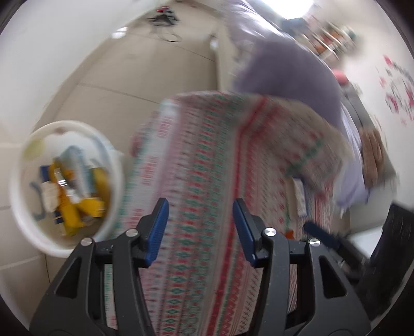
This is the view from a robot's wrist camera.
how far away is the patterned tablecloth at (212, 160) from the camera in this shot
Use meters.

approximately 0.231 meters

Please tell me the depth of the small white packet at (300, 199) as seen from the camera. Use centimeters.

approximately 28.3 centimeters

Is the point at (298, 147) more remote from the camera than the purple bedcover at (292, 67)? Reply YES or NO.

YES

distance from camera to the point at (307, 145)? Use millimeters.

approximately 263 millimeters

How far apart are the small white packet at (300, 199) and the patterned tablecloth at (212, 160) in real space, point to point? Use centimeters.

approximately 21.4 centimeters

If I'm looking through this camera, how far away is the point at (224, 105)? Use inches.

approximately 9.4 inches

